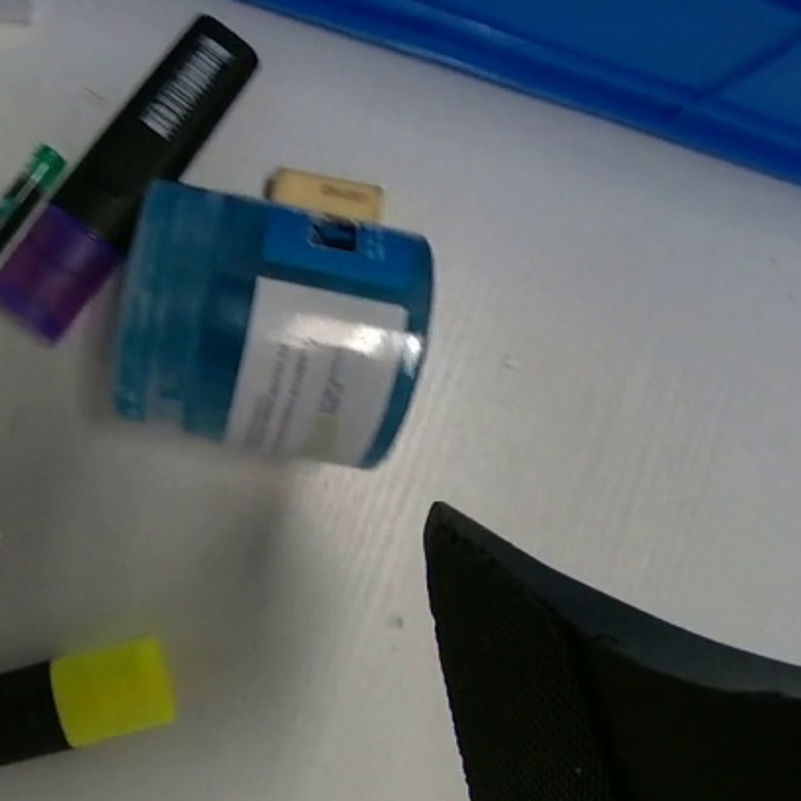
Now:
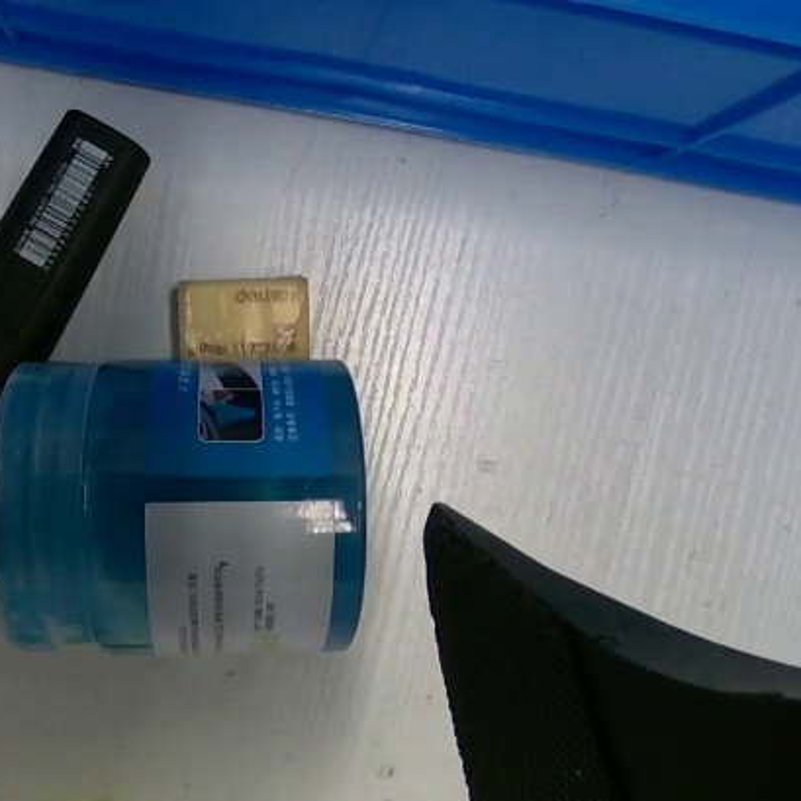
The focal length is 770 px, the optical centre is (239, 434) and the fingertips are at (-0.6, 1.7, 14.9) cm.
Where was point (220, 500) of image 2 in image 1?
[319, 287]
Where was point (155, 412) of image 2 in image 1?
[273, 223]
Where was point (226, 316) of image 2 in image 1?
[314, 201]
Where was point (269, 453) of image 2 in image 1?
[362, 264]
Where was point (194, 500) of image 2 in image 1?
[299, 283]
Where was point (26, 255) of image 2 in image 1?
[151, 124]
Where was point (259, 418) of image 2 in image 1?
[355, 241]
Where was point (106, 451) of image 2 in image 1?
[231, 244]
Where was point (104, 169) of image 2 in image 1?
[223, 64]
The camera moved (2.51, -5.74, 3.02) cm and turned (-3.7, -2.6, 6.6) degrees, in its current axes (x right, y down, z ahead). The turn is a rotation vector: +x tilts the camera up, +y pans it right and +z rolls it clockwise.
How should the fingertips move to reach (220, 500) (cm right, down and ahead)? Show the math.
Match in image 1: (319, 287)
Lens distortion: small
With the camera's turn undone = (319, 287) rotated by (3.7, 2.6, -6.6) degrees = (335, 223)
Shift in y = 223 - 500 = -277 px
Pixels from centre = 223 - 434 = -211 px
Depth = (focal length × move down - pixels from centre × move ahead) / shift = (770 × (-5.74) - (-211) × 3.02) / (-277) = (-4419.8 - (-637.22)) / (-277) = -3782.58 / (-277) = 13.7 cm
Right of the camera = (x - centre x) × depth / focal length = (220 - 239) × 13.7 / 770 = -0.3 cm
Down from the camera = (y - centre y) × depth / focal length = (500 - 434) × 13.7 / 770 = 1.2 cm
Offset = (right, down, depth) - fingertips = (-0.3, 1.2, 13.7) - (-0.6, 1.7, 14.9) = (0.3, -0.5, -1.2) cm
Between the fingers? maybe
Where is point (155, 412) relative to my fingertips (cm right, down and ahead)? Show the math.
Match in image 1: (273, 223)
Lens distortion: small
With the camera's turn undone = (273, 223) rotated by (3.7, 2.6, -6.6) degrees = (281, 163)
Shift in y = 163 - 412 = -249 px
Pixels from centre = 163 - 434 = -271 px
Depth = (focal length × move down - pixels from centre × move ahead) / shift = (770 × (-5.74) - (-271) × 3.02) / (-249) = (-4419.8 - (-818.42)) / (-249) = -3601.38 / (-249) = 14.5 cm
Right of the camera = (x - centre x) × depth / focal length = (155 - 239) × 14.5 / 770 = -1.6 cm
Down from the camera = (y - centre y) × depth / focal length = (412 - 434) × 14.5 / 770 = -0.4 cm
Offset = (right, down, depth) - fingertips = (-1.6, -0.4, 14.5) - (-0.6, 1.7, 14.9) = (-1.0, -2.1, -0.4) cm
Between the fingers? maybe
